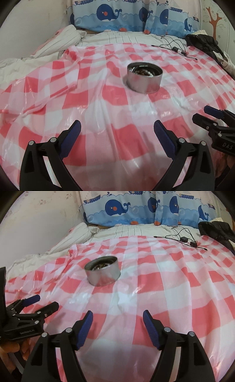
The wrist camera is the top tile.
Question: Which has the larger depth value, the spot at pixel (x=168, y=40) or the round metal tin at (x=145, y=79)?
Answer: spot at pixel (x=168, y=40)

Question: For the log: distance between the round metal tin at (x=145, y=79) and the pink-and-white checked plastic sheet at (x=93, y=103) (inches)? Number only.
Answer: 4.8

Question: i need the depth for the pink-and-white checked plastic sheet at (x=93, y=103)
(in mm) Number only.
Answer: 166

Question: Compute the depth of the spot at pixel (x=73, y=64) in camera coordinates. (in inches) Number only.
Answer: 11.4

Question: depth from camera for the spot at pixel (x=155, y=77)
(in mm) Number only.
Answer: 189

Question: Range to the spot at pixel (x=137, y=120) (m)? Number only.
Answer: 0.155

